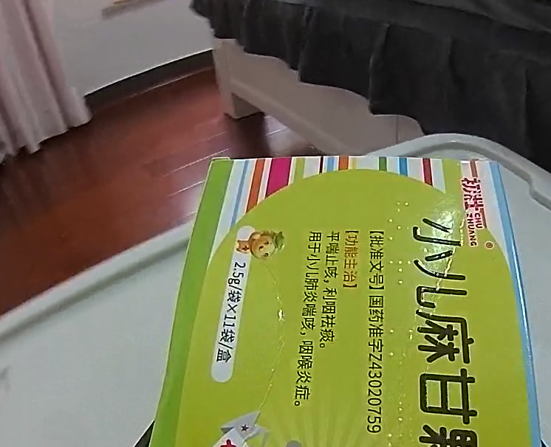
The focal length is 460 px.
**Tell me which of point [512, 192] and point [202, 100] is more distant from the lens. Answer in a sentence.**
Point [202, 100] is farther.

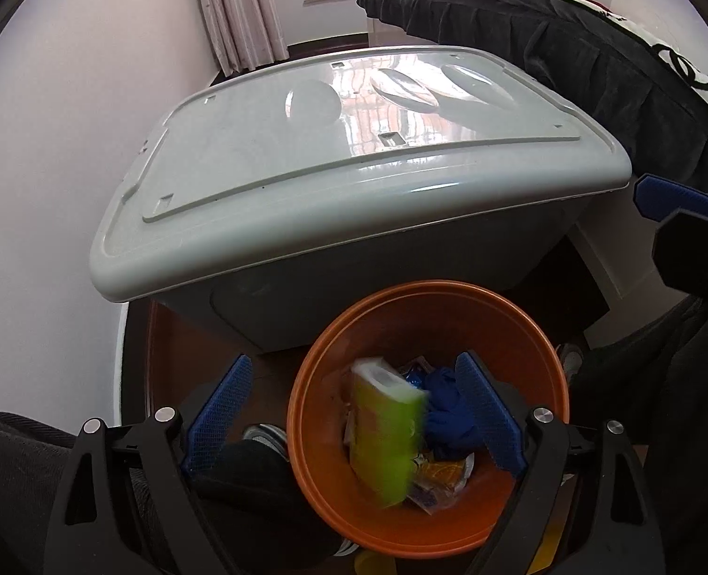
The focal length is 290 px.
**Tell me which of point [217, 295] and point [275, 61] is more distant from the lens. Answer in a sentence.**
Point [275, 61] is farther.

